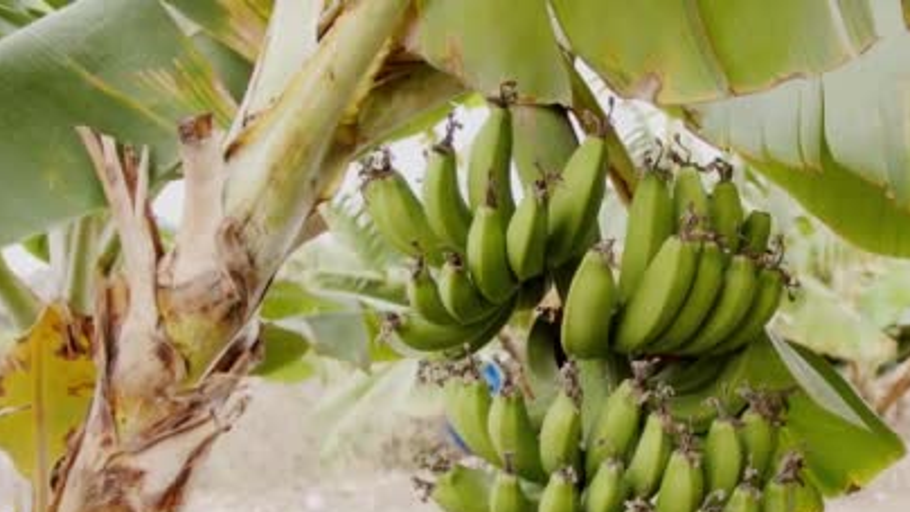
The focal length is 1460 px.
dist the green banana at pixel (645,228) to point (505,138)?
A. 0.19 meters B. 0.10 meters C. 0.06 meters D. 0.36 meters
A
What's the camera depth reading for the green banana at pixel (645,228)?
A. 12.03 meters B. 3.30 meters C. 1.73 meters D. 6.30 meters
C
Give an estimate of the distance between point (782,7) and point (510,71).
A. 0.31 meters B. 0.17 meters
A
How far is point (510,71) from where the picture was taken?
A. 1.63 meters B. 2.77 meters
A
